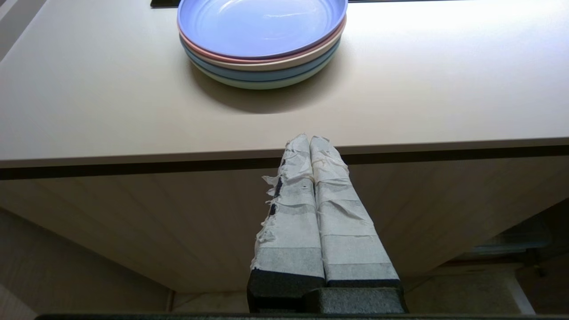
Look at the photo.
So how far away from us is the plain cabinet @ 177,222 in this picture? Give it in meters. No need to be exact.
Its depth is about 0.40m.
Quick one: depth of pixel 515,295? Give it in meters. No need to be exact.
About 0.93m.
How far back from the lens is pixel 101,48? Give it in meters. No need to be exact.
0.33m.
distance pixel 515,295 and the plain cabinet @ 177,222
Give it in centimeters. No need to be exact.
roughly 111cm
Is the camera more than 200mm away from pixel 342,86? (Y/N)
Y
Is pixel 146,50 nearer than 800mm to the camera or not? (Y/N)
Y
